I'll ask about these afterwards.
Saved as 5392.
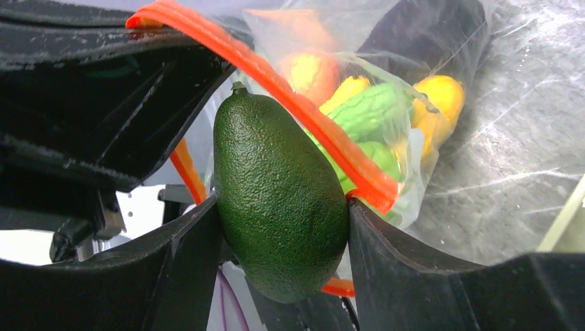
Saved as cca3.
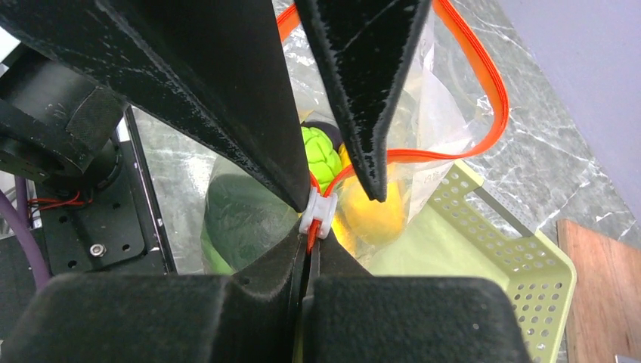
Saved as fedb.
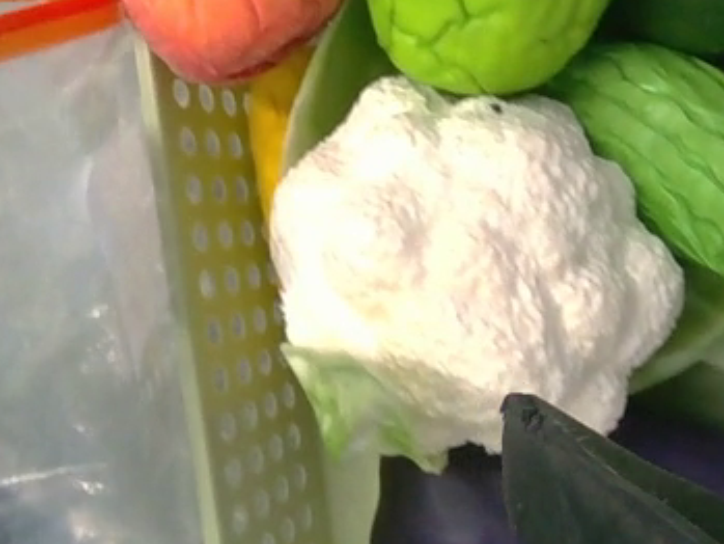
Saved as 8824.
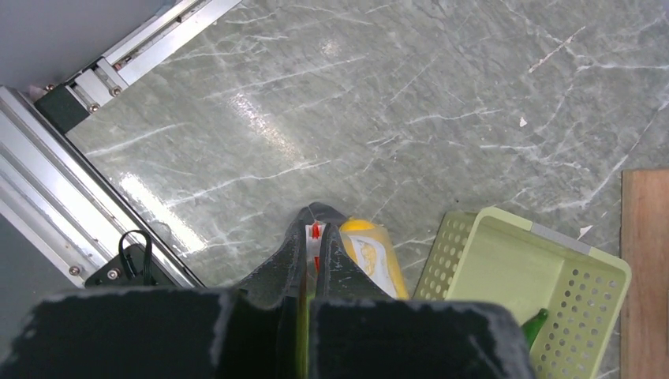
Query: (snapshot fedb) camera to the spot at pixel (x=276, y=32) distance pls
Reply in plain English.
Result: Maybe 23.3 cm.
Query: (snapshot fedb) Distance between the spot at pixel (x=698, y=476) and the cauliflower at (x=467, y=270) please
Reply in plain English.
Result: Roughly 10.1 cm in a straight line.
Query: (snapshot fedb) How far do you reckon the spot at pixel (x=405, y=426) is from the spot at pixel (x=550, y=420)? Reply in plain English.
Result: Close to 7.8 cm.
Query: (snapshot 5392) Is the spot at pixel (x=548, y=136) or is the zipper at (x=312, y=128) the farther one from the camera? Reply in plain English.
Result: Looks like the spot at pixel (x=548, y=136).
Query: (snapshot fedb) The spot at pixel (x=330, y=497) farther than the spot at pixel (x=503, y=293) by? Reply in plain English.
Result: 13.6 cm behind.
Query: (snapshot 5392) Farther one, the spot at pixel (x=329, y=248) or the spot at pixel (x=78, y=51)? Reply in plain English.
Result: That's the spot at pixel (x=329, y=248).
